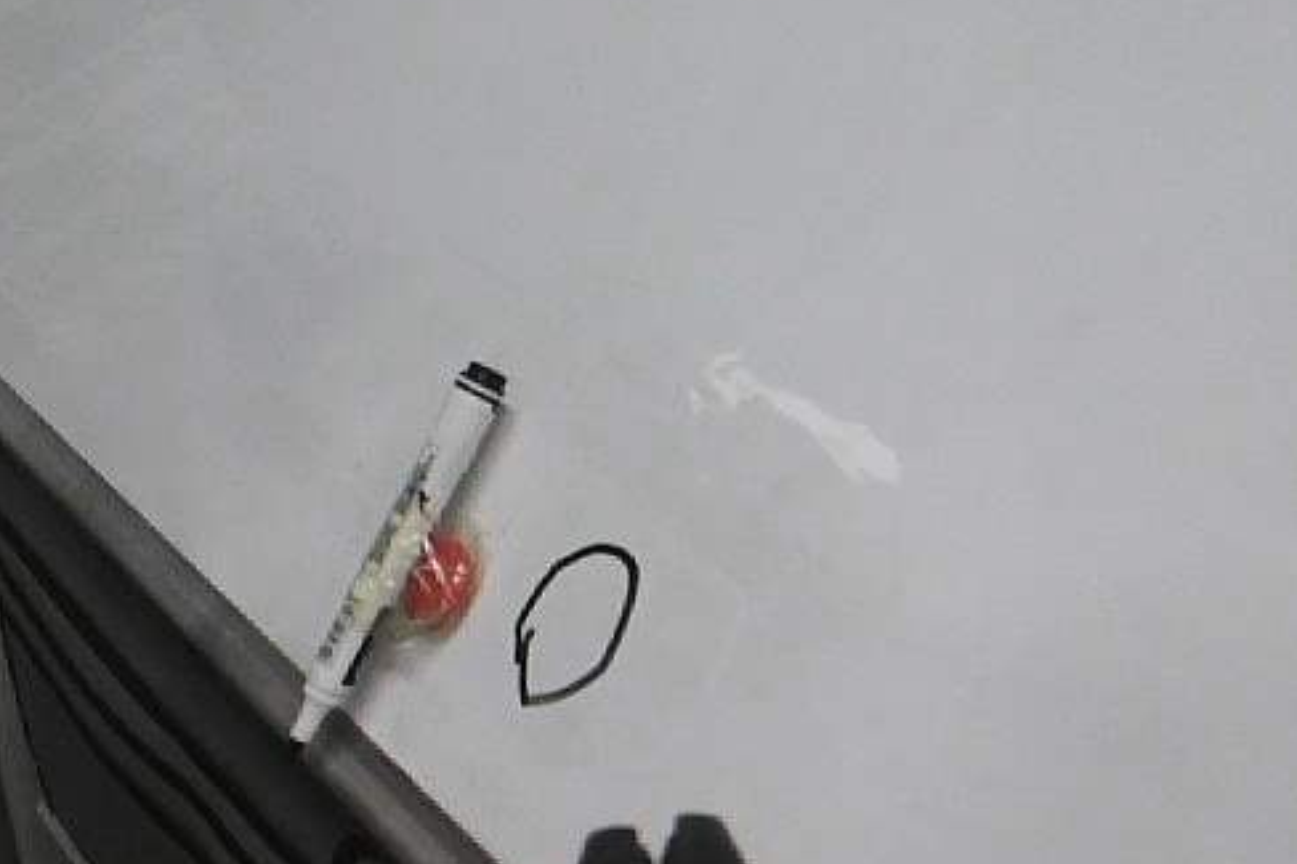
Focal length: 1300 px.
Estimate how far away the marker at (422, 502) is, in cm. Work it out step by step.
Real size ≈ 12.9 cm
Opposite edges: (300, 743), (489, 371)
Size in the image = √((489 - 300)² + (743 - 371)²) = 417 px
Depth = focal length × real size / size in the image = 1300 × 12.9 / 417 = 40.2 cm
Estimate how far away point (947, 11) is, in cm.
34.5
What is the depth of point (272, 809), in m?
0.575
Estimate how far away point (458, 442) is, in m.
0.390
